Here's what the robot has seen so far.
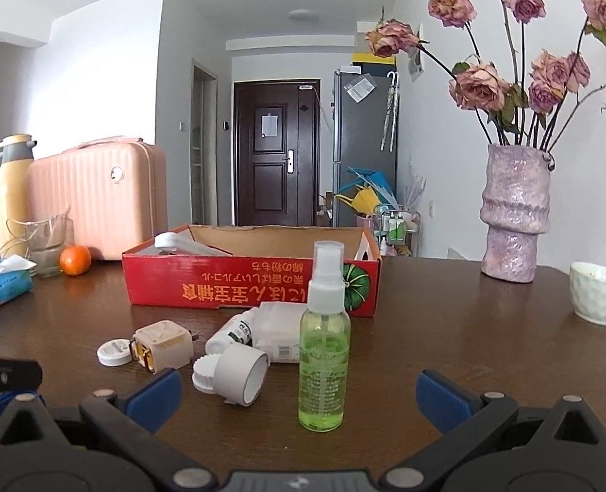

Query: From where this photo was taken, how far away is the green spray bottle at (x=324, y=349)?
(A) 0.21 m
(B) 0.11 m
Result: A
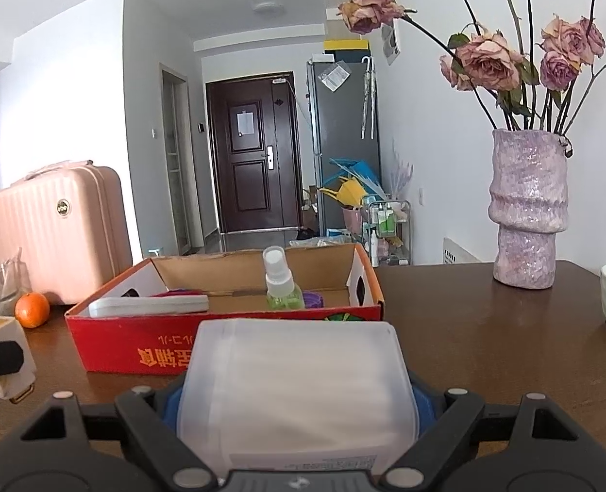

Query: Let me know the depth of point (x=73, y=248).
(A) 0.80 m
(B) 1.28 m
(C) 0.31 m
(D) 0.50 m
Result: D
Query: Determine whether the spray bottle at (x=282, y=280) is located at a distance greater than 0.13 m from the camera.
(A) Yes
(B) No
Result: A
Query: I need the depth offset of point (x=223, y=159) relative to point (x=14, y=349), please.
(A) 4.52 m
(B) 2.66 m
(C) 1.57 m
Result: A
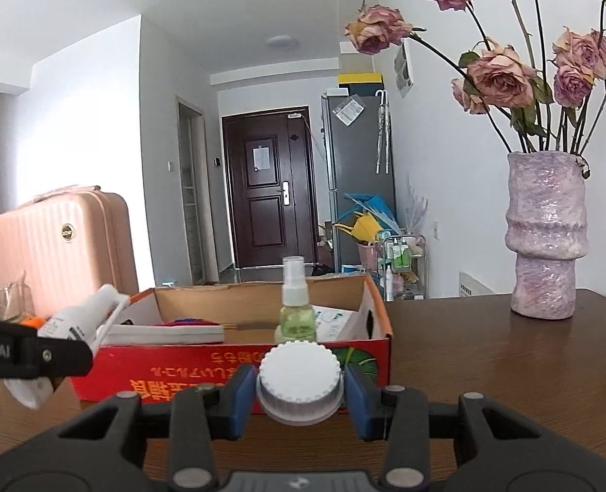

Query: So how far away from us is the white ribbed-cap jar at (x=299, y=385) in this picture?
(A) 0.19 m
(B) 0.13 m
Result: B
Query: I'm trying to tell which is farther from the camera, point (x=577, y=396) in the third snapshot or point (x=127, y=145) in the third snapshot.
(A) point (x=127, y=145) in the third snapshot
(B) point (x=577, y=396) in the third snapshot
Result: A
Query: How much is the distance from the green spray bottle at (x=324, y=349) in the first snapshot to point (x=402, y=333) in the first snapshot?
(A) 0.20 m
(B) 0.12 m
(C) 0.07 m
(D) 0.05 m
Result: A
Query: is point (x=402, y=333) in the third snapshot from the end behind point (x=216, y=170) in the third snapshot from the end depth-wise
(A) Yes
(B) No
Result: B
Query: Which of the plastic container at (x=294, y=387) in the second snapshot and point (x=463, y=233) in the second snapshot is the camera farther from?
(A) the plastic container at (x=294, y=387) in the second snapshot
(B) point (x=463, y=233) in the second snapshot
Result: B
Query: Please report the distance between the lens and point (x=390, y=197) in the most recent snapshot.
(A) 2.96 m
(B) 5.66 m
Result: A
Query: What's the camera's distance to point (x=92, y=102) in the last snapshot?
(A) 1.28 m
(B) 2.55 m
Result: B
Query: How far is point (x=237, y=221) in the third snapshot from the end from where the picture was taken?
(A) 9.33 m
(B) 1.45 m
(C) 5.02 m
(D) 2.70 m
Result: C
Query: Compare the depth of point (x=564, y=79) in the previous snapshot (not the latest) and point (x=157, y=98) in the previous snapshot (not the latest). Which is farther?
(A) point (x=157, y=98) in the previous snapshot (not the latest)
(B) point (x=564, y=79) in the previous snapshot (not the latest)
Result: A
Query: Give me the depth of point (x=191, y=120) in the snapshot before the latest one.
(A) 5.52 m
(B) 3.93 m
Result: B
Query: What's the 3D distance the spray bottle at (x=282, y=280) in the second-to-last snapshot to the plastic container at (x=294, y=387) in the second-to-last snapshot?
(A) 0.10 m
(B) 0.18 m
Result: B
